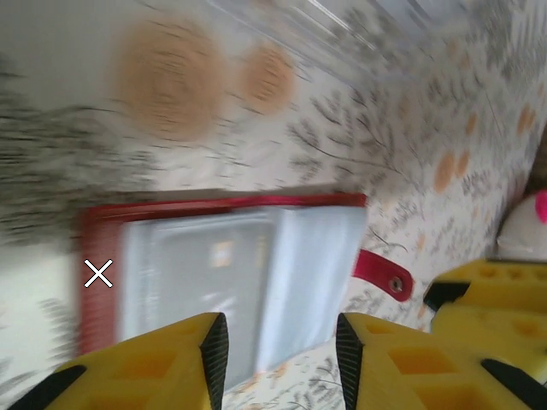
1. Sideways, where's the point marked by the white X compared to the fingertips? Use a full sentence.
The horizontal offset in the image from the tool tip to the point marked by the white X is 64 millimetres left.
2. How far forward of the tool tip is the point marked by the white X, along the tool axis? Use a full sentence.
The gripper's remaining advance to be level with the point marked by the white X is 25 millimetres.
